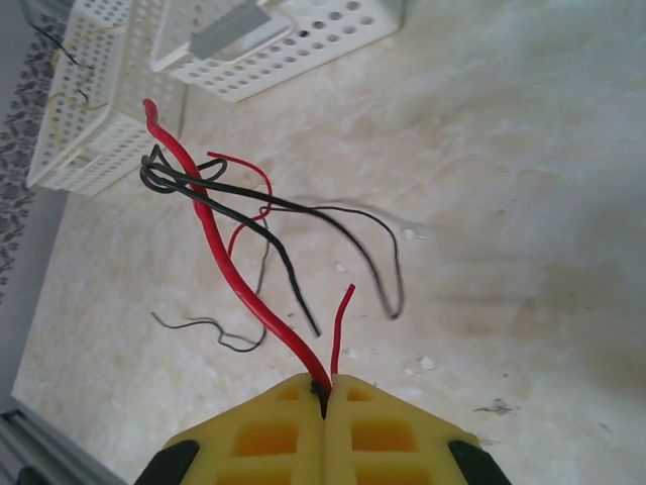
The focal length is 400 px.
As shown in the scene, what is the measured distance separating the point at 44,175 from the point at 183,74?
28.5 centimetres

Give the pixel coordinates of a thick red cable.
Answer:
(227, 265)

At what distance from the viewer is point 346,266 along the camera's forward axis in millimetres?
255

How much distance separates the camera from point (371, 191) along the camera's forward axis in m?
0.26

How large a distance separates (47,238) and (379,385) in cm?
72.4

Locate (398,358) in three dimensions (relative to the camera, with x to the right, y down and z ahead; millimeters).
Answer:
(41, 61, 217)

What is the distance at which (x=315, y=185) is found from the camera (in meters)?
0.29

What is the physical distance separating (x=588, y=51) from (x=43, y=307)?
73.4 centimetres

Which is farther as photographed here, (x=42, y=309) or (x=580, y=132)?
(x=42, y=309)

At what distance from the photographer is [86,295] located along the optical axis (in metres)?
0.52

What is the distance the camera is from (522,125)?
8.05 inches

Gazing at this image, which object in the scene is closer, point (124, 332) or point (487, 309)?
point (487, 309)

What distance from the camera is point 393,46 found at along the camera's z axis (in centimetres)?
27.7

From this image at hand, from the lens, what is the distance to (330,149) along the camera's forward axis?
0.29 metres

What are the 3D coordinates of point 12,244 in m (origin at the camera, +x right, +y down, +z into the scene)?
(-0.530, -0.005, 0.670)

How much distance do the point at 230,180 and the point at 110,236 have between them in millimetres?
247

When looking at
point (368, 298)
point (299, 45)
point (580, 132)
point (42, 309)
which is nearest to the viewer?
point (580, 132)

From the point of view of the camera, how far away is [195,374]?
0.33 meters
